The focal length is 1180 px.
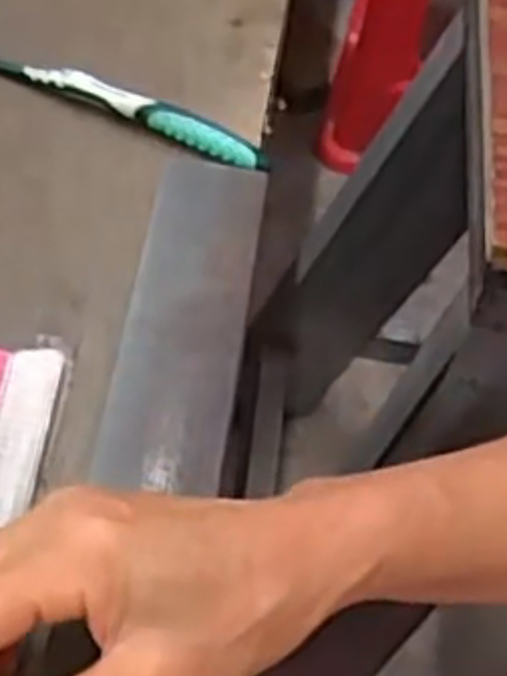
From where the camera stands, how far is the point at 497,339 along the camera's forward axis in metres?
0.64

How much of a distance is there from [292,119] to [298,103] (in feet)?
0.07

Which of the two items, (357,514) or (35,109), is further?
(35,109)

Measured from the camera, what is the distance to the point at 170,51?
600mm

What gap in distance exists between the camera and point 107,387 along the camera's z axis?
46.9cm

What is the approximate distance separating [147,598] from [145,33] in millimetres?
358

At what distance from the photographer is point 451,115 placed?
0.85m

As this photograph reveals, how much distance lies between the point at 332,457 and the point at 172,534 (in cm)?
95.7

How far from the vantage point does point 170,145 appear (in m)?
0.55

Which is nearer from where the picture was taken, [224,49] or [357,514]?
[357,514]

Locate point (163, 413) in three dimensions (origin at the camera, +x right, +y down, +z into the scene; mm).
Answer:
(-34, 29, 457)

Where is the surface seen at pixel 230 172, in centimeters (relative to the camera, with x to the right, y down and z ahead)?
(-1.1, -7.6, 53.7)

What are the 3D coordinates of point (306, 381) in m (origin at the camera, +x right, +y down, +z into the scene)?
(0.054, 0.042, 1.199)

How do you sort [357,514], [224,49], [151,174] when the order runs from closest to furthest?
[357,514], [151,174], [224,49]

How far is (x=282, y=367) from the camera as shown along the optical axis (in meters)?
1.15

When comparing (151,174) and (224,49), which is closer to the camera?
(151,174)

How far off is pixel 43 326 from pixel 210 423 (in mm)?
83

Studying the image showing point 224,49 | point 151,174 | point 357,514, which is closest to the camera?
point 357,514

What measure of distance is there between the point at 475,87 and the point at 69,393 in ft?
1.19

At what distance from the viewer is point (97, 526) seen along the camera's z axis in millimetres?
336

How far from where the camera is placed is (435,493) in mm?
379

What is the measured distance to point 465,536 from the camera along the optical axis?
1.236ft

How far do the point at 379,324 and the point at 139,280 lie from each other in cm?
65.7
